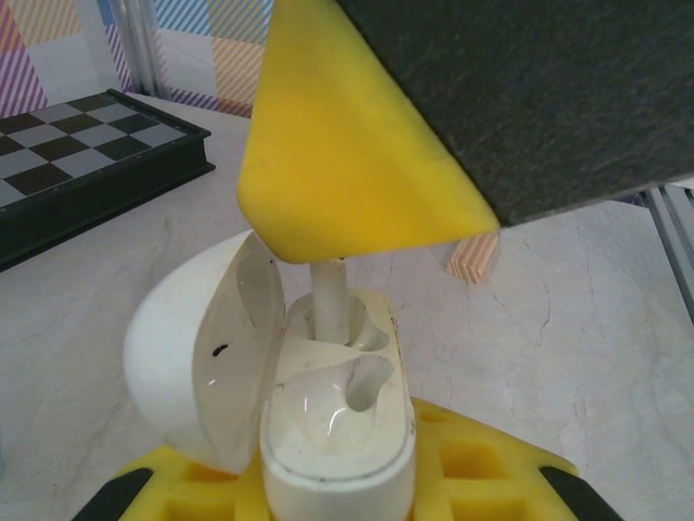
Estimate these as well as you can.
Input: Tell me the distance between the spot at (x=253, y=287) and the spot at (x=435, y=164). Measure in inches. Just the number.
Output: 1.6
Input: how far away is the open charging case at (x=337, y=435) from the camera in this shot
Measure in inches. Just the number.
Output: 2.1
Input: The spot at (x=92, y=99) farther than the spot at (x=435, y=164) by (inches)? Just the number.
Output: 17.7
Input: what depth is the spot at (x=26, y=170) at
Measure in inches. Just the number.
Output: 14.5
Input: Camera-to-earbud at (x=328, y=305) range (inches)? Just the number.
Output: 2.8
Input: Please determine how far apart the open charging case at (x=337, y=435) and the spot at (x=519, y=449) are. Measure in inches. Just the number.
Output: 1.2
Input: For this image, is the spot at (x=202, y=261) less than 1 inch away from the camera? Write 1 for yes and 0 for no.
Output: 0
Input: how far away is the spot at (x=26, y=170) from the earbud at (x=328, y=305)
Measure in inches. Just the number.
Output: 16.2
